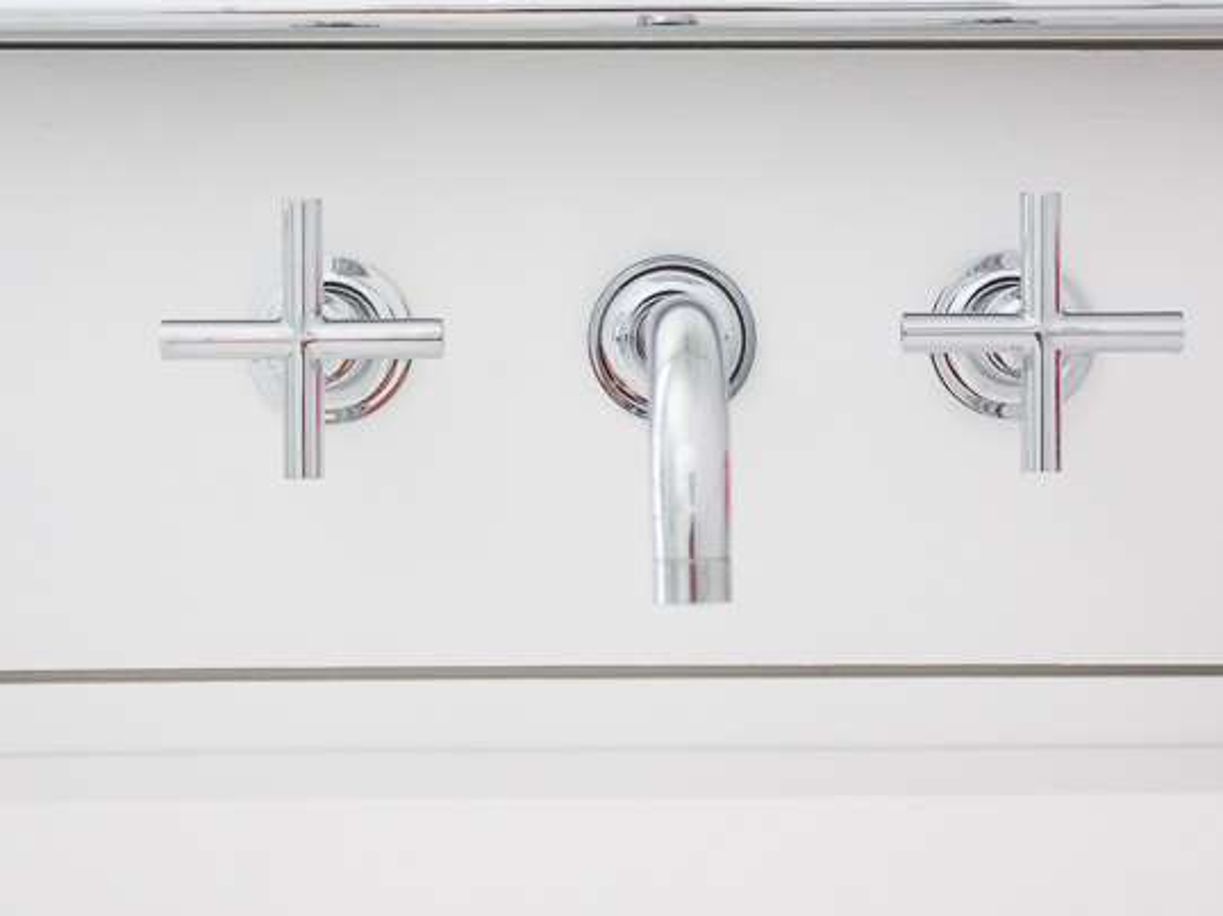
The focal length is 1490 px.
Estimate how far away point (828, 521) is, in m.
0.519
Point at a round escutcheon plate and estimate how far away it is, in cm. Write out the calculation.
Location: (344, 373)
Endpoints: (344, 257), (344, 423)
Size in pixels = 423 - 257 = 166 px
Physical size ~ 5.6 cm
Depth = focal length * physical size / size in pixels = 1490 * 5.6 / 166 = 50.3 cm
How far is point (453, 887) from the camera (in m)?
0.481
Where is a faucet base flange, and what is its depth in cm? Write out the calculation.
Location: (996, 367)
Endpoints: (994, 251), (1001, 419)
Size in pixels = sqrt((1001 - 994)**2 + (419 - 251)**2) = 168 px
Physical size ~ 5.7 cm
Depth = focal length * physical size / size in pixels = 1490 * 5.7 / 168 = 50.6 cm
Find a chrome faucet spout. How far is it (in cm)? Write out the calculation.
Location: (685, 407)
Endpoints: (662, 257), (699, 603)
Size in pixels = sqrt((699 - 662)**2 + (603 - 257)**2) = 348 px
Physical size ~ 9.7 cm
Depth = focal length * physical size / size in pixels = 1490 * 9.7 / 348 = 41.5 cm
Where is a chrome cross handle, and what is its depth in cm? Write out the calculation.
Location: (314, 339)
Endpoints: (160, 351), (442, 330)
Size in pixels = sqrt((442 - 160)**2 + (351 - 330)**2) = 283 px
Physical size ~ 8.2 cm
Depth = focal length * physical size / size in pixels = 1490 * 8.2 / 283 = 43.2 cm
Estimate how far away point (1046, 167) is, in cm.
51.1
